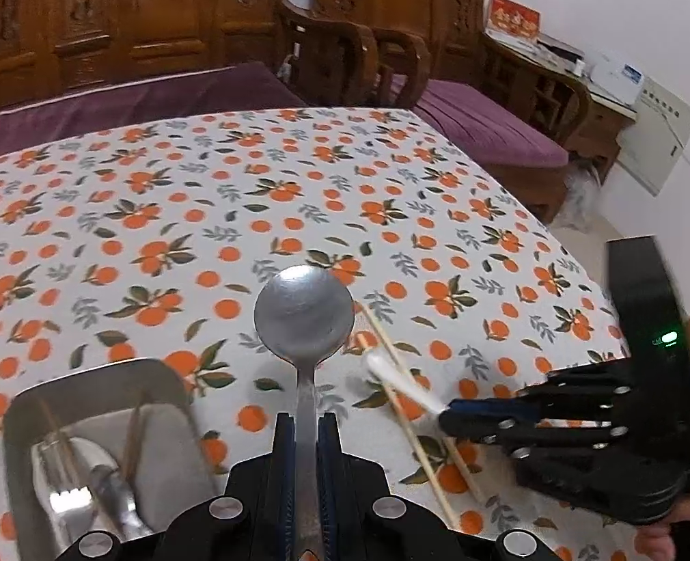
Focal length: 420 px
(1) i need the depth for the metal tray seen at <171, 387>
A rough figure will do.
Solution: 25 cm
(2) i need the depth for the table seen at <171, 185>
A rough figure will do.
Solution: 46 cm
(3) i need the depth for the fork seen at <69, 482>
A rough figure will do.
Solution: 19 cm
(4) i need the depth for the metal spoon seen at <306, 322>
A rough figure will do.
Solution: 16 cm
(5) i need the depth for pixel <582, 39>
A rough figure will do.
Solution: 151 cm
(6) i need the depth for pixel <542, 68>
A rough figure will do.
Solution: 120 cm
